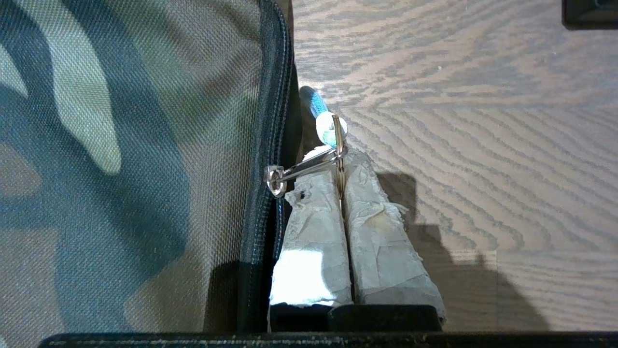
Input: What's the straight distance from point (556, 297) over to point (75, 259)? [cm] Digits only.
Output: 36.6
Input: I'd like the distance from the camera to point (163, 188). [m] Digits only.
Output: 0.120
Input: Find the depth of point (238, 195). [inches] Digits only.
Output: 4.7
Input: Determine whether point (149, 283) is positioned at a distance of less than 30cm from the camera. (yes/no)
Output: yes
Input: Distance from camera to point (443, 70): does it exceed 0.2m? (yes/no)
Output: yes
